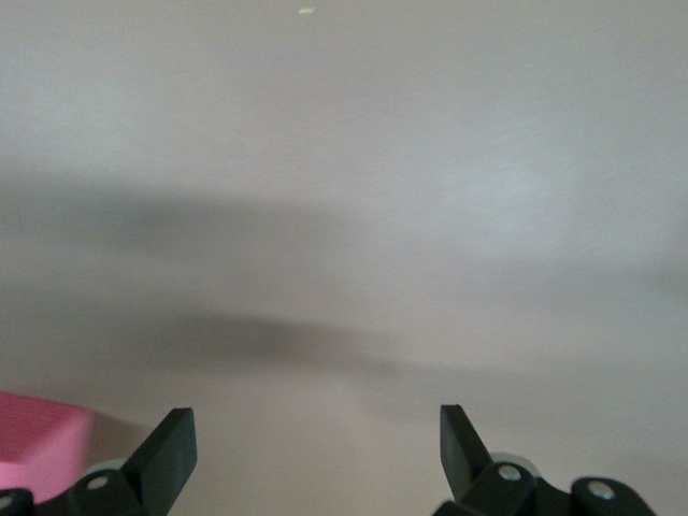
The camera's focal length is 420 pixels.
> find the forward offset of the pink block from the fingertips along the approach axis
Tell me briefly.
Approx. 6.0cm.
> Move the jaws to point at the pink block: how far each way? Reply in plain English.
Needs 15.5cm left and 4.4cm down to point at the pink block.
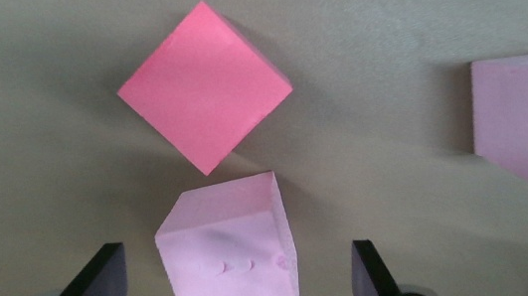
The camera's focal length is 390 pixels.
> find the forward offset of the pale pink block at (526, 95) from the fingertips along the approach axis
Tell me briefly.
Approx. 2.7cm.
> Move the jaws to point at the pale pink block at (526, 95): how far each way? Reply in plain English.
Needs 13.8cm right and 6.2cm up to point at the pale pink block at (526, 95).
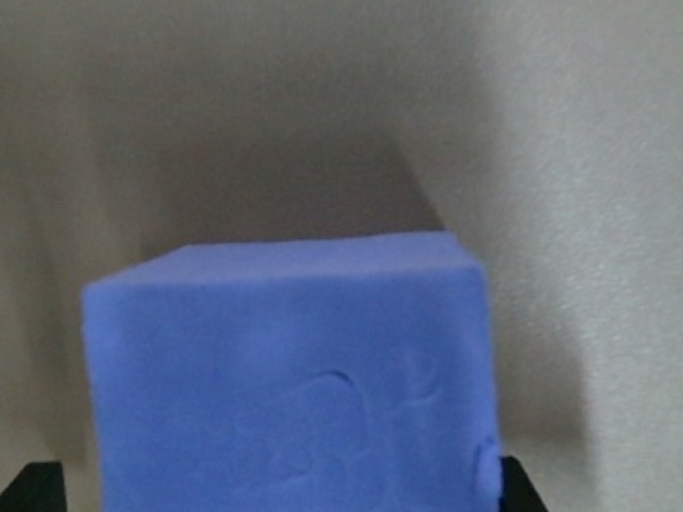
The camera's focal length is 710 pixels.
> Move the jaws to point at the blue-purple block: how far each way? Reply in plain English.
Needs 0.6cm right and 3.9cm up to point at the blue-purple block.
